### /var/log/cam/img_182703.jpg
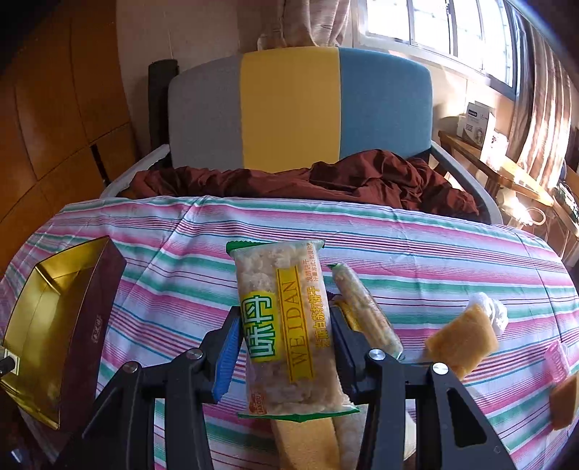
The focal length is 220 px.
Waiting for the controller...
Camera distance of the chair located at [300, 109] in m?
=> 0.688 meters
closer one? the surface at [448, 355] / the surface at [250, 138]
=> The surface at [448, 355]
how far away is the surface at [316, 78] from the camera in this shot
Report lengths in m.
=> 0.618 meters
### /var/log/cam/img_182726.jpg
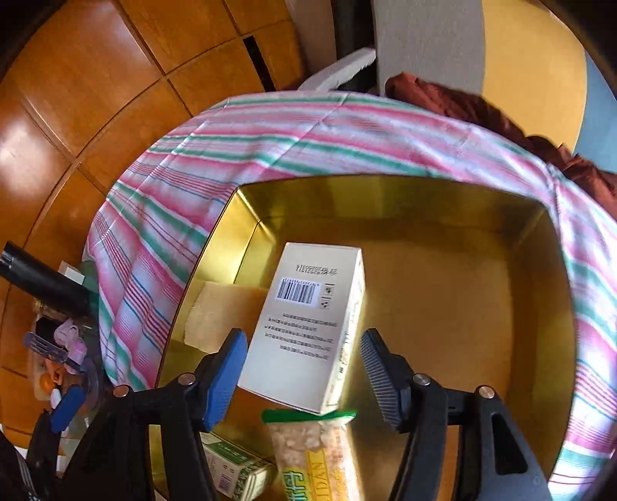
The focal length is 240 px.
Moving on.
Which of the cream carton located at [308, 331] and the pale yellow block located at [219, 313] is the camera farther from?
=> The pale yellow block
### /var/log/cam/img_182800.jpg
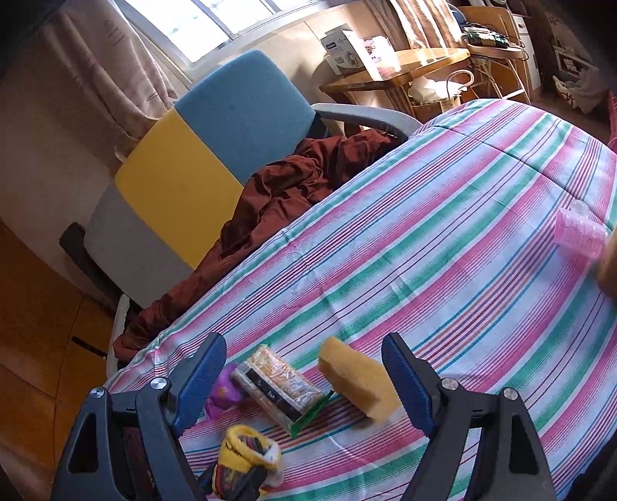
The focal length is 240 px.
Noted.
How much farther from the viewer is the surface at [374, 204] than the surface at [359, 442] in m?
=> 0.141 meters
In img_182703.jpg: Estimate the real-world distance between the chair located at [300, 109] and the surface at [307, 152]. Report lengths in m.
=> 0.175 meters
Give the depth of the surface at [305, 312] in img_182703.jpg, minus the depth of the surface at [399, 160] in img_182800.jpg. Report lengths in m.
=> -0.212 meters
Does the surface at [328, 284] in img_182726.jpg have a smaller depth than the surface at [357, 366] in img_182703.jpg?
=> No
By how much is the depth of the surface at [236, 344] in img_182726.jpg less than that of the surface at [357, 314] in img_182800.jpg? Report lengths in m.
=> 0.129 meters
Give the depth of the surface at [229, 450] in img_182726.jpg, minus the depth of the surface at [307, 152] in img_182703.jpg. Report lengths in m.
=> -0.655 meters
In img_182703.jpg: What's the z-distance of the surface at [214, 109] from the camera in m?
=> 0.735 meters
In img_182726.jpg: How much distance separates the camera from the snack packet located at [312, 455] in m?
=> 0.109 meters
